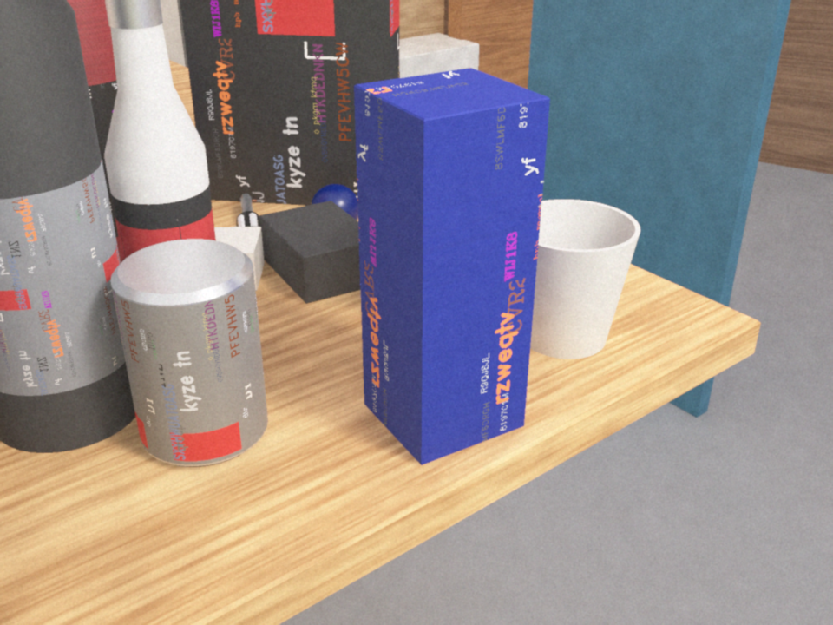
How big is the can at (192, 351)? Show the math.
True size ≈ 12.6 cm
Endpoints: (177, 241), (209, 465)
Size in the image = √((209 - 177)² + (465 - 241)²) = 226 px
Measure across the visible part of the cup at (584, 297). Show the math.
True size ≈ 10.9 cm
Endpoints: (579, 358), (592, 202)
Size in the image = √((592 - 579)² + (358 - 202)²) = 157 px
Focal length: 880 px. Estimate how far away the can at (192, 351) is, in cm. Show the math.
Distance = focal length · true size / size in the image = 880 · 12.6 / 226 = 49.1 cm
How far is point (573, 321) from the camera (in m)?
0.572
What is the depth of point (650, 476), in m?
1.772
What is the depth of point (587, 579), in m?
1.533
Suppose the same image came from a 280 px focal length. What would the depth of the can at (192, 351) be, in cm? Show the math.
Distance = focal length · true size / size in the image = 280 · 12.6 / 226 = 15.6 cm
